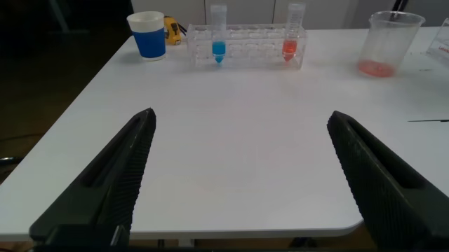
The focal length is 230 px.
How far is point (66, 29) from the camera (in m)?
3.010
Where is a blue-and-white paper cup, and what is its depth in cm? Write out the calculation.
Location: (145, 21)
Edge pixels: (134, 36), (164, 35)
Span in the image = √((164 − 134)² + (36 − 35)²) = 30 px
Physical span ≈ 6.4 cm
Depth = focal length × physical span / span in the image = 230 × 6.4 / 30 = 49.1 cm
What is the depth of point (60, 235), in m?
0.057
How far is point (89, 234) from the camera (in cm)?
5.8
